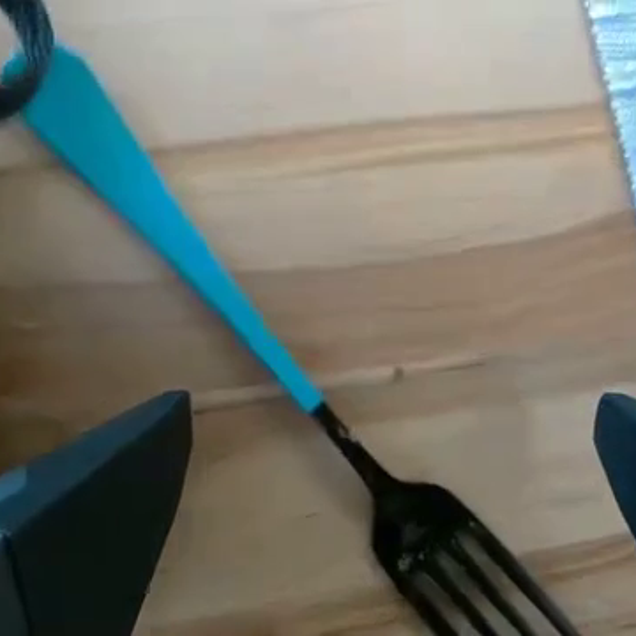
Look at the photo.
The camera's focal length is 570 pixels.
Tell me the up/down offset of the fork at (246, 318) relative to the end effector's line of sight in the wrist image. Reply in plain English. That's 1.4 centimeters up, gripper frame.
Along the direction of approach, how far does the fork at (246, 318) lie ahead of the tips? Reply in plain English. Approximately 2.1 centimeters.
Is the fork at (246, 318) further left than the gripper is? Yes
